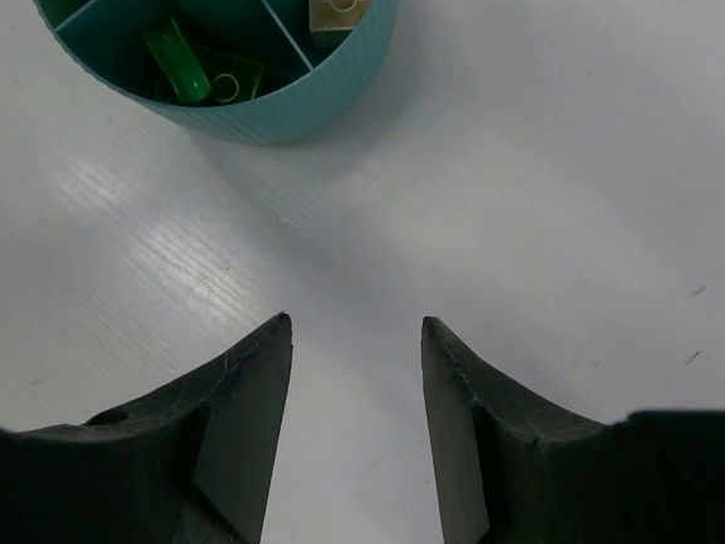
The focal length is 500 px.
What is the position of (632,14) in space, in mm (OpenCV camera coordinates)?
(146, -140, 263)

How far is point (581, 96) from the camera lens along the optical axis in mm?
267

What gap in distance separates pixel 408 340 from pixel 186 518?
21.6 centimetres

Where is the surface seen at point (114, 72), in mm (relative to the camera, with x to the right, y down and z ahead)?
(-108, -87, 215)

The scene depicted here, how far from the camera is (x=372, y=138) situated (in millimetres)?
277

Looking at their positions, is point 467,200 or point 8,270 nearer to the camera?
point 467,200

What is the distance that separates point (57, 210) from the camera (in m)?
0.294

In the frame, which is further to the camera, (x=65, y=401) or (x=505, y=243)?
(x=65, y=401)

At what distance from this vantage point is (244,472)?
0.099 meters

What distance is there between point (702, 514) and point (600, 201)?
0.881 feet

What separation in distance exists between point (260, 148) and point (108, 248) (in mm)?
107

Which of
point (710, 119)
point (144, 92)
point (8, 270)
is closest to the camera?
point (144, 92)

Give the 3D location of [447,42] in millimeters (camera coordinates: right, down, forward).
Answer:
(47, -127, 272)

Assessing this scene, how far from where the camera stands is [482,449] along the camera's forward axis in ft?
0.216

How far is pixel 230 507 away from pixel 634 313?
0.822 ft

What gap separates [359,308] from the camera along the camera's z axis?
28.2cm

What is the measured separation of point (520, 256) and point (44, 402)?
0.292 metres

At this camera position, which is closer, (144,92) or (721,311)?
(144,92)

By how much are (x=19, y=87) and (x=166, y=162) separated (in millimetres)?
100

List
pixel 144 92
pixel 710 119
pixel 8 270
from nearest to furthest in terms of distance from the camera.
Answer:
1. pixel 144 92
2. pixel 710 119
3. pixel 8 270

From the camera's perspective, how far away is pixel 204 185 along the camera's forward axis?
0.286m

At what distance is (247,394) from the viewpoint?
0.330 ft

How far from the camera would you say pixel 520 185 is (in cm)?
27.2
